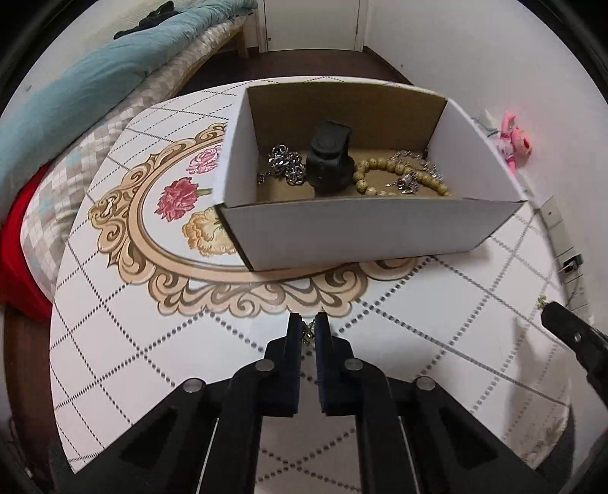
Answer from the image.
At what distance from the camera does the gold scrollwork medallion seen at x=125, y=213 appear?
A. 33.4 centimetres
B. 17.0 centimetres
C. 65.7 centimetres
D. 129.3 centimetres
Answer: B
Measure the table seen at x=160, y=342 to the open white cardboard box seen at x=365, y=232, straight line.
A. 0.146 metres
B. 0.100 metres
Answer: A
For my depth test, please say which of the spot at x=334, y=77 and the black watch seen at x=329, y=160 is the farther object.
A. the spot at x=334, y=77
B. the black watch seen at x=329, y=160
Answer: A
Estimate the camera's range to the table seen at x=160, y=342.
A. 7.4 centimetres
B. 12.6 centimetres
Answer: B
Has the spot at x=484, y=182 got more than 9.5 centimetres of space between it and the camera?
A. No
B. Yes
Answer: B
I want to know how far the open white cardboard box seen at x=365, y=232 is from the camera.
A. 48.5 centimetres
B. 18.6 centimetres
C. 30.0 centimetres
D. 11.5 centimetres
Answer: D
